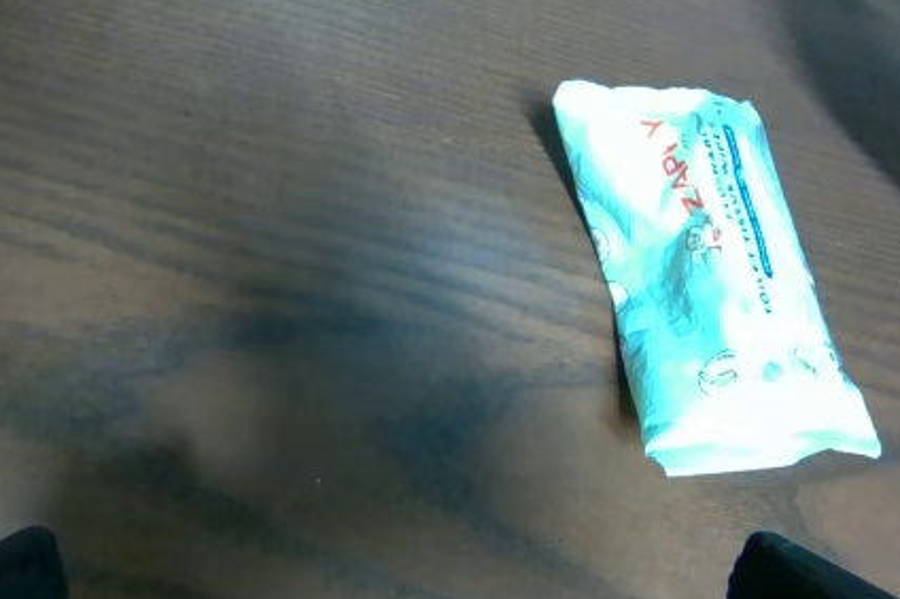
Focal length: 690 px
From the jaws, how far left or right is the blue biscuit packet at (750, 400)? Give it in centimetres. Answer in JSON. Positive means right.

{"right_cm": 9.5}

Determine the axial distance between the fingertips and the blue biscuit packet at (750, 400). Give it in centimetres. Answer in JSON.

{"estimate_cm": 8.3}

